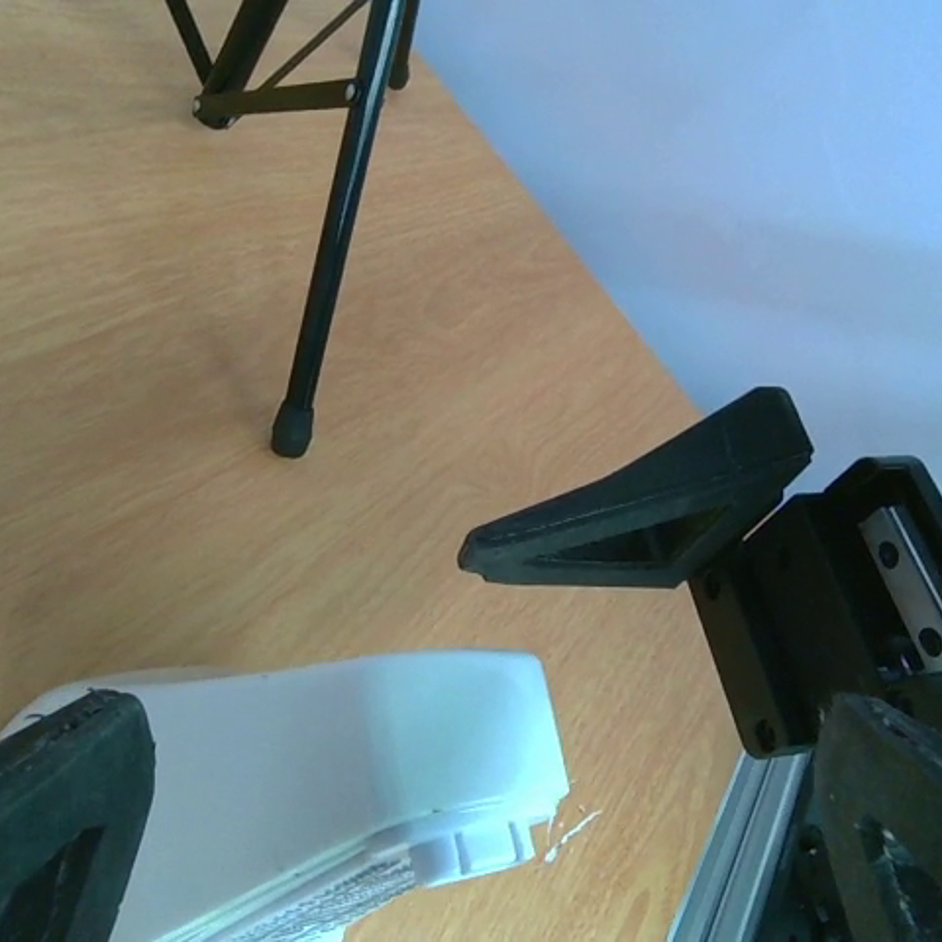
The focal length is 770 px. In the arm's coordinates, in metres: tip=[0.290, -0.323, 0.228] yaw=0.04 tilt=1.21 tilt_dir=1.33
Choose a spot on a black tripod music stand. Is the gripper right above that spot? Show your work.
Black tripod music stand: pixel (224, 99)
Spot straight below the gripper: (385, 780)
Offset right in the image ≈ -0.055 m
Offset up in the image ≈ 0.358 m
Image right, in the arm's axes = (cos(yaw), sin(yaw)) = (cos(0.04), sin(0.04)) = (0.999, 0.040)
Image up, in the arm's axes = (-sin(yaw), cos(yaw)) = (-0.040, 0.999)
Move = offset right × image right + offset up × image up = -0.055 × (0.999, 0.040) + 0.358 × (-0.040, 0.999) = (-0.069, 0.355) m
New position = tip + move = (0.290, -0.323) + (-0.069, 0.355) = (0.221, 0.032) m
Distance to move = √((-0.069)² + 0.355²) = 0.362 m
Lined up (within 0.02 m)? 0.362 ≥ 0.02, so no
